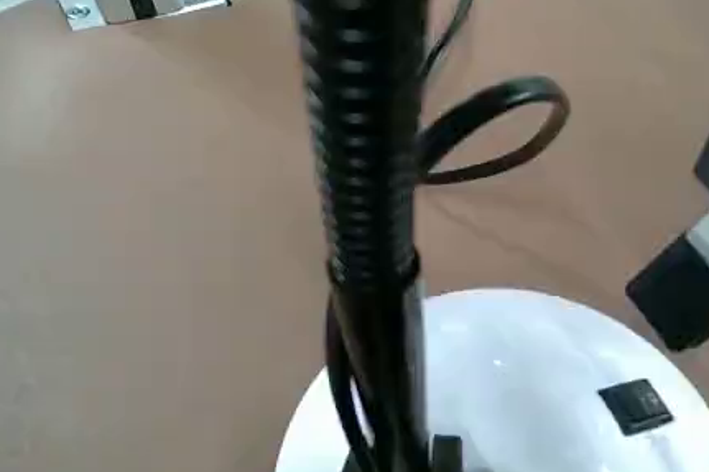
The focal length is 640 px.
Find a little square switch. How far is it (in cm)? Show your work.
Location: (629, 403)
Edge pixels: (622, 383), (651, 430)
Apparent size = √((651 − 622)² + (430 − 383)²) = 55 px
Physical size ≈ 1.6 cm
Distance = focal length × physical size / apparent size = 640 × 1.6 / 55 = 18.6 cm
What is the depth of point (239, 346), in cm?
22.5
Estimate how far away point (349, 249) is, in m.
0.077
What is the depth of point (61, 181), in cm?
26.6
